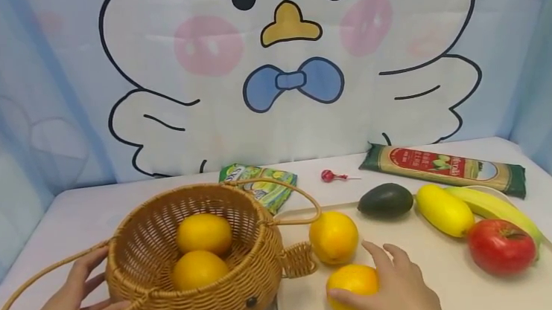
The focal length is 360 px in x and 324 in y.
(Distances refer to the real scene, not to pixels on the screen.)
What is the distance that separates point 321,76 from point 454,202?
34.2 cm

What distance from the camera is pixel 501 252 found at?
19.50 inches

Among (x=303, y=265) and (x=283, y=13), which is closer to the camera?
(x=303, y=265)

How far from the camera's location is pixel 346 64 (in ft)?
2.202

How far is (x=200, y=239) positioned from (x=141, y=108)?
33.6 centimetres

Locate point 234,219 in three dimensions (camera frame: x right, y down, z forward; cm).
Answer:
(-7.0, 12.0, 61.8)

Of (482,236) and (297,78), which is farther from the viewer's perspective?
(297,78)

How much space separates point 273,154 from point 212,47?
292 mm

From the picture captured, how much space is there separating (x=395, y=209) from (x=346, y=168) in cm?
16.6

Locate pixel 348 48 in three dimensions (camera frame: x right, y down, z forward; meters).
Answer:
(0.130, -0.213, 0.638)

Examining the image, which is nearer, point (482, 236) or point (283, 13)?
point (482, 236)

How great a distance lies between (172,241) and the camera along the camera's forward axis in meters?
0.611

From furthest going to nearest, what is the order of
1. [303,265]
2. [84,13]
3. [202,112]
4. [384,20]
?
[202,112] > [384,20] > [84,13] > [303,265]

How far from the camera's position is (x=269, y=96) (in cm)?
70.5

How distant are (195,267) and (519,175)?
0.605 meters

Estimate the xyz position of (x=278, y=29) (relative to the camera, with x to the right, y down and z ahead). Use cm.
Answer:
(0.5, -25.1, 64.3)

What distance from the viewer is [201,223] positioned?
1.850ft

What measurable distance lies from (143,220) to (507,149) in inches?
28.37

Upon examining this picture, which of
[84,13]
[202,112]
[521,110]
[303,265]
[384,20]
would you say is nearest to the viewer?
[303,265]

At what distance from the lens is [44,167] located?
0.744 meters

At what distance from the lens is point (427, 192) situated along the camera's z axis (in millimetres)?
635

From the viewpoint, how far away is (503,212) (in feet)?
1.930

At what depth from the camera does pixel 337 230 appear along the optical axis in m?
0.547
